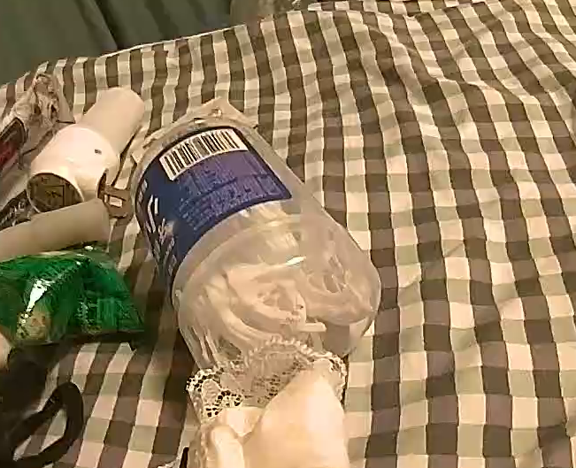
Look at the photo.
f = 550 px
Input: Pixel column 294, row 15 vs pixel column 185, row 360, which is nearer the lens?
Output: pixel column 185, row 360
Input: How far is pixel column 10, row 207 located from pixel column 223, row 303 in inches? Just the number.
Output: 8.1
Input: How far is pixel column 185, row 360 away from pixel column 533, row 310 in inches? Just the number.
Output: 5.0
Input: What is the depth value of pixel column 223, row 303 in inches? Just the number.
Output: 6.3
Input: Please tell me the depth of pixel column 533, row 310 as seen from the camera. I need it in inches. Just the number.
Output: 7.0
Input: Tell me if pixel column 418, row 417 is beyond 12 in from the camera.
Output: no
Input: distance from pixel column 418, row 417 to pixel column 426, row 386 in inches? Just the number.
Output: 0.5
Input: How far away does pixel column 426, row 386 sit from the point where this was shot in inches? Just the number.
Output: 6.6
